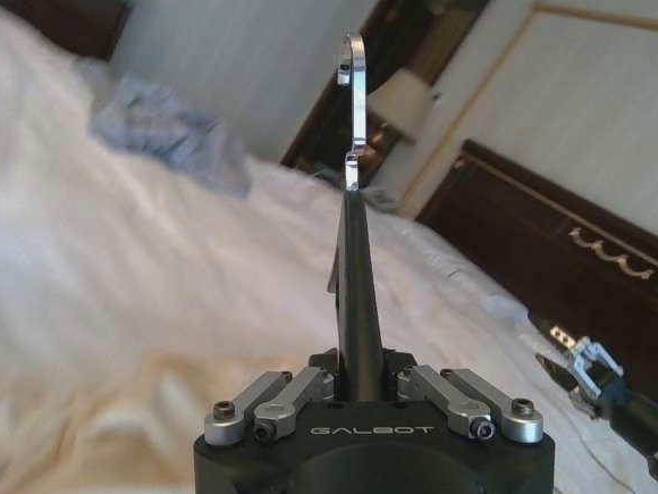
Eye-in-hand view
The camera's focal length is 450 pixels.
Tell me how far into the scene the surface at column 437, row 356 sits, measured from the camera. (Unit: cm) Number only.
94

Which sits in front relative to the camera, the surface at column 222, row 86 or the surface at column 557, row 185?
surface at column 557, row 185

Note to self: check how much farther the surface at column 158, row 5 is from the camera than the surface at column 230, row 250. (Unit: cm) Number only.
223

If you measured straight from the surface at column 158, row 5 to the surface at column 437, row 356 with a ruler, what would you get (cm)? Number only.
311

